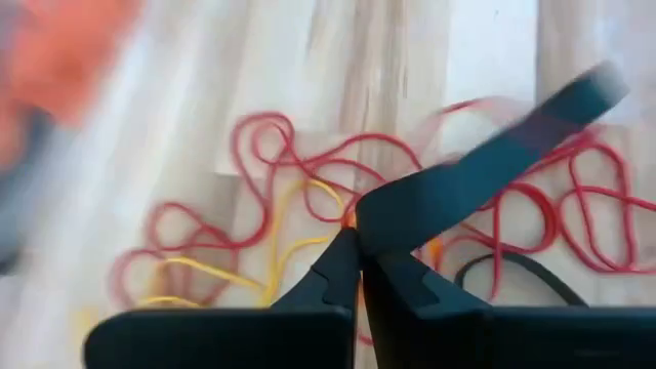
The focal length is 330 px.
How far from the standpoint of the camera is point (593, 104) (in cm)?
16.9

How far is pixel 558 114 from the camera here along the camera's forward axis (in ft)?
0.56

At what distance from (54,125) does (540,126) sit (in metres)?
0.33

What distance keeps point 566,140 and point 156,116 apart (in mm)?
251

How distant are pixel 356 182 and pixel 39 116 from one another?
25.1 cm

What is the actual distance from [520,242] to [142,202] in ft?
0.73

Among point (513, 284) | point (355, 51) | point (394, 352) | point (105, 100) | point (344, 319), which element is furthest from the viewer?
point (105, 100)

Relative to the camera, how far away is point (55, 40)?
0.891 ft

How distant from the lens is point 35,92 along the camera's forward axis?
0.26 metres

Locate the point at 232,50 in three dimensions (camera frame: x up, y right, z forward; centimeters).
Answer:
(9.5, -6.8, 23.0)

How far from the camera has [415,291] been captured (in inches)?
2.53

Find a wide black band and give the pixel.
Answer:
(482, 168)

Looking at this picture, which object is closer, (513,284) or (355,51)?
(513,284)

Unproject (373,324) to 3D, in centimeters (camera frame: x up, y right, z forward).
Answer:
(-3.5, 1.1, 8.5)

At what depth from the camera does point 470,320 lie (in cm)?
4.0

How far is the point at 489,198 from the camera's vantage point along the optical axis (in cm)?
16.5

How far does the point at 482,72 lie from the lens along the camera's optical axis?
0.19 meters

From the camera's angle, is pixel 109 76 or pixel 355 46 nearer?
pixel 355 46
